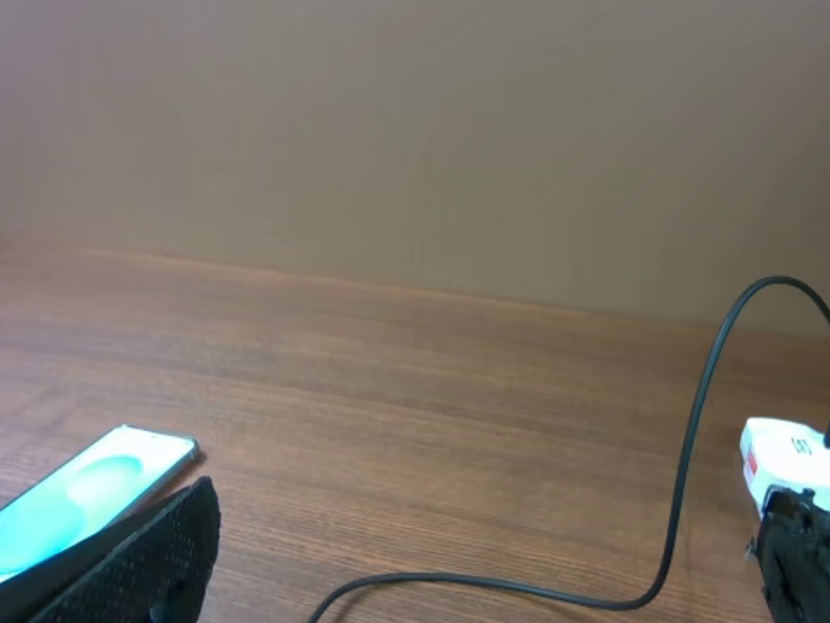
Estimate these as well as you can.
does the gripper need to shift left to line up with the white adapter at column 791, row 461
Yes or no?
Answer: No
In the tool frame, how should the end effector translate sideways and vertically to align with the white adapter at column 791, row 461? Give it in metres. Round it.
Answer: Right: 0.17 metres and down: 0.14 metres
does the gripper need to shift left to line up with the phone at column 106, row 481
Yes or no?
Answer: Yes
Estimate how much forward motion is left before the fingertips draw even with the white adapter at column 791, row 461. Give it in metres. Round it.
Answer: 0.19 metres
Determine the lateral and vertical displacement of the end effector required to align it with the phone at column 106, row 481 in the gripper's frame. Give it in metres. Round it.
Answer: Left: 0.23 metres and down: 0.16 metres
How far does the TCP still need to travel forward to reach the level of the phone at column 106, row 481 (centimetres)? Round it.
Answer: 19 centimetres
